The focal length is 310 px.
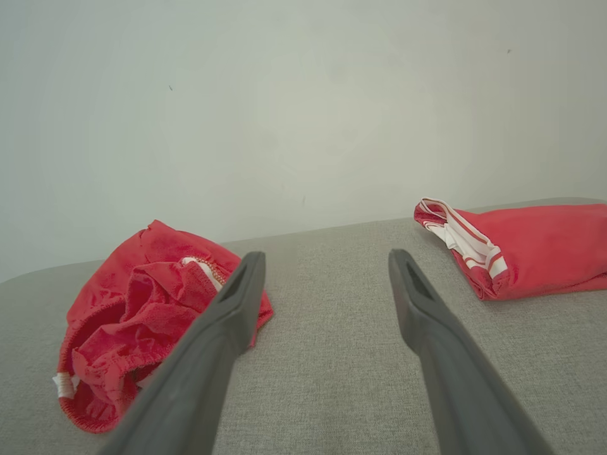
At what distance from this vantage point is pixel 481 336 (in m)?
0.21

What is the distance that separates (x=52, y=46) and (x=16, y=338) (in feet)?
1.70

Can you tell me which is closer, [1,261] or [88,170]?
[88,170]

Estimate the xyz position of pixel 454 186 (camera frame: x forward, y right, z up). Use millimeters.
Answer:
(560, 284, 78)

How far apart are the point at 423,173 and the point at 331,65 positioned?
9.57 inches

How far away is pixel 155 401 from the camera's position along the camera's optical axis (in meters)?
0.06

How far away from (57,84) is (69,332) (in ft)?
1.88

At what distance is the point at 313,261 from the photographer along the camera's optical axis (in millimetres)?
368

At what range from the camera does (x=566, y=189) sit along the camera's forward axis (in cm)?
52.5

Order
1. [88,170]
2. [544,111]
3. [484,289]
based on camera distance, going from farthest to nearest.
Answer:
1. [88,170]
2. [544,111]
3. [484,289]

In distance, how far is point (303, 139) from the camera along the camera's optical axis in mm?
580

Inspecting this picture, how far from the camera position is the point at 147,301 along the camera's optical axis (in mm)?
236

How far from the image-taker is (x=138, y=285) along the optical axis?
23.2 centimetres

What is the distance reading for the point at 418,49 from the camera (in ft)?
1.63

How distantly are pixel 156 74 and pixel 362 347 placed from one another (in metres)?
0.58

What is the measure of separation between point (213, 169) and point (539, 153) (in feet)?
1.97

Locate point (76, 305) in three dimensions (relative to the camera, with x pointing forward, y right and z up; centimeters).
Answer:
(27.6, -19.2, -6.7)

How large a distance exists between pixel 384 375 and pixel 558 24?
58.9 centimetres

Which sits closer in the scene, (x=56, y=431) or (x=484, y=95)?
(x=56, y=431)

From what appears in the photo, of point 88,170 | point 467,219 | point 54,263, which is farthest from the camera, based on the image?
point 54,263

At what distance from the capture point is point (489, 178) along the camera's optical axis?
54.4cm

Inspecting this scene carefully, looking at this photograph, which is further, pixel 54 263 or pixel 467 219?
pixel 54 263

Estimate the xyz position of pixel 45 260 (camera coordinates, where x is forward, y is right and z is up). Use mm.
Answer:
(786, -612, -80)
